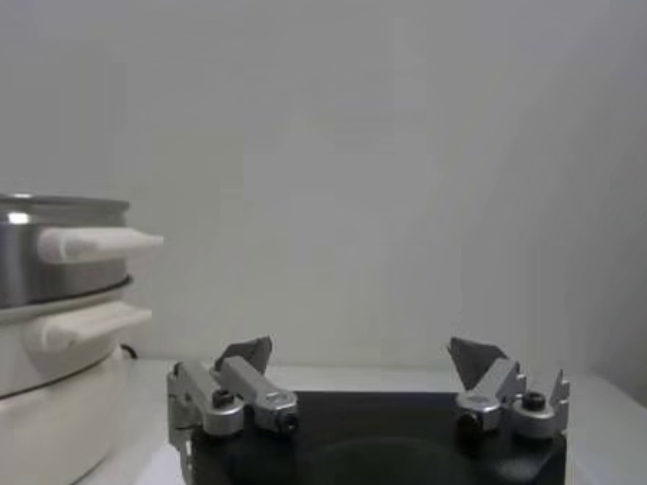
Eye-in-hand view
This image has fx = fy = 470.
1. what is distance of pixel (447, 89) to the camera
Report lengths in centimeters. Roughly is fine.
59 cm
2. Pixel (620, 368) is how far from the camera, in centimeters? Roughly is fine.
60 cm
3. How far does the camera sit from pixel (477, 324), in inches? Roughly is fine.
24 in
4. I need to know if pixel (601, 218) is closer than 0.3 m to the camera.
no
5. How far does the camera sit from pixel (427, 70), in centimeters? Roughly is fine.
60 cm
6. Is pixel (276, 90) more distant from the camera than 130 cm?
no
